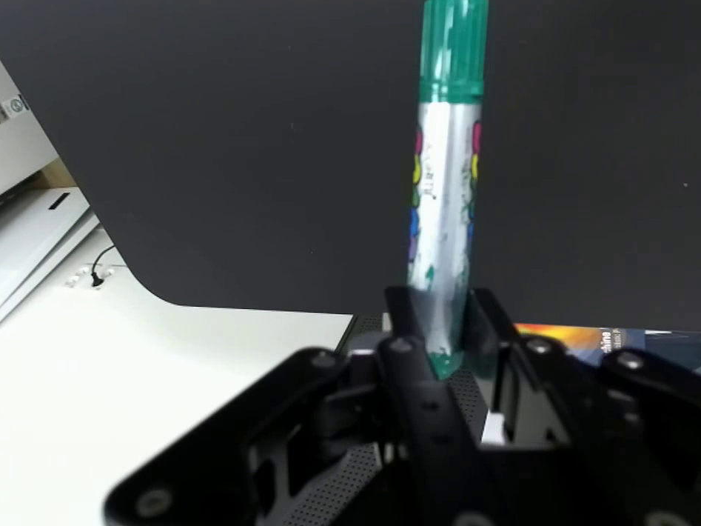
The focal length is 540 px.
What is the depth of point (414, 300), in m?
0.167
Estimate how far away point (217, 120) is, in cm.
45.2
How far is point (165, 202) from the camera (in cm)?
53.9
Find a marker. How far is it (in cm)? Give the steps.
Pixel: (448, 164)
Opposite edges: (413, 182), (475, 186)
Apparent size = sqrt((475 - 413)^2 + (186 - 182)^2) = 62 px
Physical size: about 1.8 cm
Distance from the camera = focal length * physical size / apparent size = 540 * 1.8 / 62 = 15.7 cm
